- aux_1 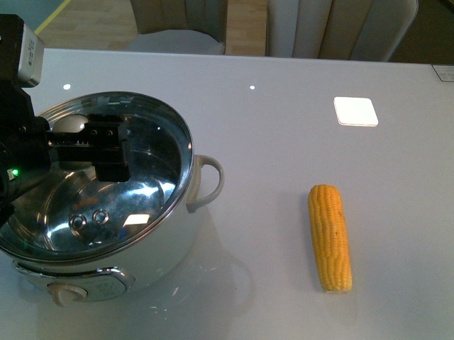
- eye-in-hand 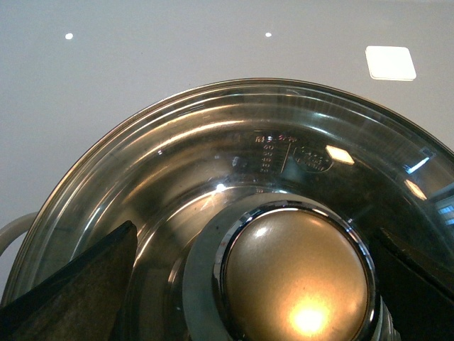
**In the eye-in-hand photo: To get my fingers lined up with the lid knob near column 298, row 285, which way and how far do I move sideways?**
0.010 metres right

